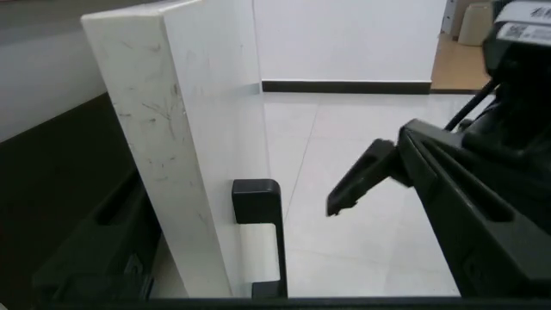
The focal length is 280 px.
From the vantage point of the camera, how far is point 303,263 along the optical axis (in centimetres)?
67.2
